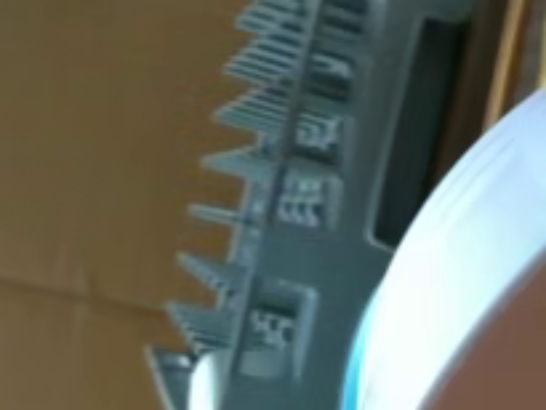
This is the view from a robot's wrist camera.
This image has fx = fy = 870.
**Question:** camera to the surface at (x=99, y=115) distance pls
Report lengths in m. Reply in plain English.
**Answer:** In camera coordinates, the surface at (x=99, y=115) has a depth of 1.059 m.

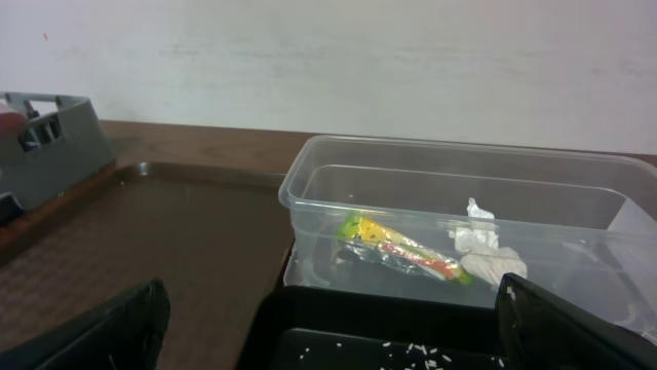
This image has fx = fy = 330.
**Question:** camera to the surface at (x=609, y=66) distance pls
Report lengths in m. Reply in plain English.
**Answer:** In camera coordinates, the surface at (x=609, y=66) has a depth of 0.488 m.

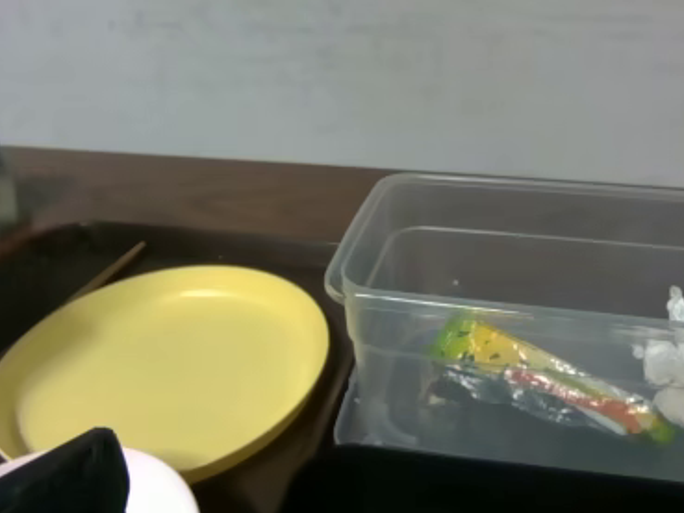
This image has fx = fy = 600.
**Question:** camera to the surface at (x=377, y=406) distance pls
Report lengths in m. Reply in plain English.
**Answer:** In camera coordinates, the surface at (x=377, y=406) has a depth of 0.307 m.

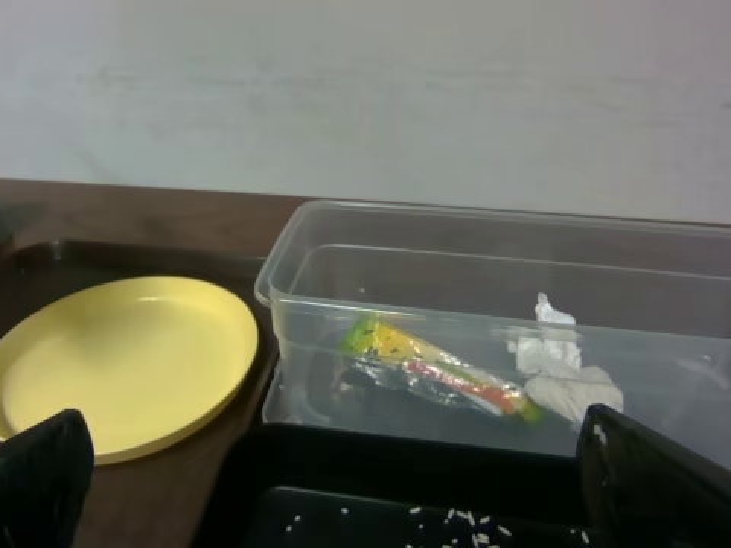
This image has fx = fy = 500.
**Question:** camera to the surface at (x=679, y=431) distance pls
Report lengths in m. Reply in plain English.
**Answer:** In camera coordinates, the surface at (x=679, y=431) has a depth of 0.281 m.

